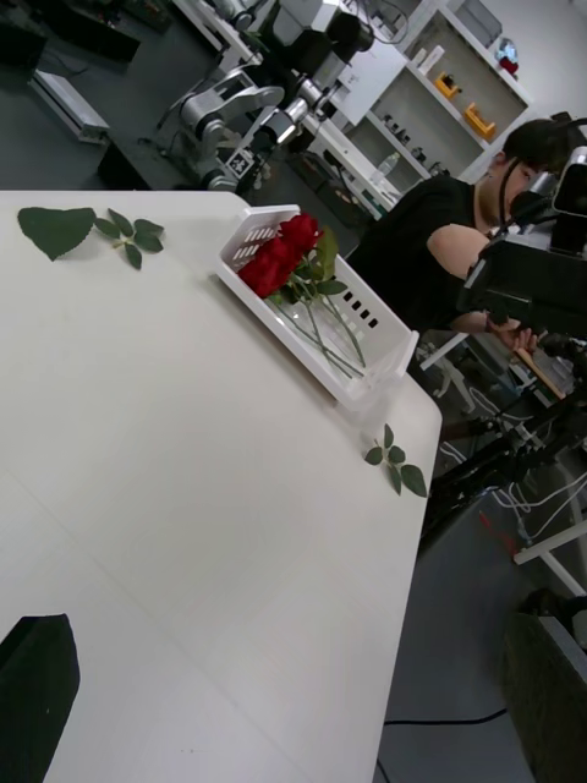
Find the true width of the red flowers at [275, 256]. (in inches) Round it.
3 in

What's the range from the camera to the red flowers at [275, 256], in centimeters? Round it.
83 cm

